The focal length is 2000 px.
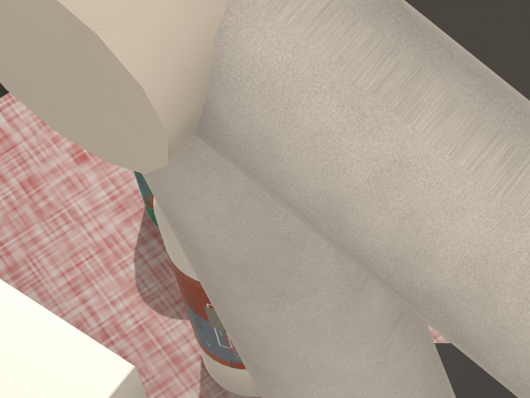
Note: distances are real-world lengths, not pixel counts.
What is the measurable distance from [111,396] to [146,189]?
0.475 ft

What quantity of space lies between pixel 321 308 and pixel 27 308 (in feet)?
1.635

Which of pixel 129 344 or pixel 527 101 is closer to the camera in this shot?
pixel 527 101

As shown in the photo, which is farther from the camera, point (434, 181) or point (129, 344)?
point (129, 344)

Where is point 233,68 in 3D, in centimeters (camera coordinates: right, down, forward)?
(-1.1, -4.4, 67.3)

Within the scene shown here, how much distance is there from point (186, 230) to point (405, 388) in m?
0.151

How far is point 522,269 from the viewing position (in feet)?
2.178

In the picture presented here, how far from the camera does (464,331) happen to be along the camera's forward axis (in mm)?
684

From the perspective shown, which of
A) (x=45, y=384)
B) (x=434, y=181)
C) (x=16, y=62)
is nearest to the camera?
(x=434, y=181)

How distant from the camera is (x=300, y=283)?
0.803 m

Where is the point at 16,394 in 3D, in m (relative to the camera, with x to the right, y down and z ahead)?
(-0.156, 0.122, 1.253)

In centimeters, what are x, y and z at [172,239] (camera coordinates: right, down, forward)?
(-5.2, 2.3, 113.4)

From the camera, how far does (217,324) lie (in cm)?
120.3

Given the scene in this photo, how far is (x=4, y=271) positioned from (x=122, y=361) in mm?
143

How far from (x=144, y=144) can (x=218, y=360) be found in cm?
57.3

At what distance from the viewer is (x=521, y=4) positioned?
89.85 inches

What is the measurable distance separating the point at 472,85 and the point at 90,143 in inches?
5.66

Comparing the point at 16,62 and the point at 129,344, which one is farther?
the point at 129,344

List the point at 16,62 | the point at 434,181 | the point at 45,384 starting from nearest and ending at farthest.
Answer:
the point at 434,181 < the point at 16,62 < the point at 45,384

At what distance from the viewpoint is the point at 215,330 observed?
3.977 ft

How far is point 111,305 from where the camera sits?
4.372 ft

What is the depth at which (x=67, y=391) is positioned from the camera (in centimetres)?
124.9

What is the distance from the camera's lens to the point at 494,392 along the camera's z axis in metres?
1.257
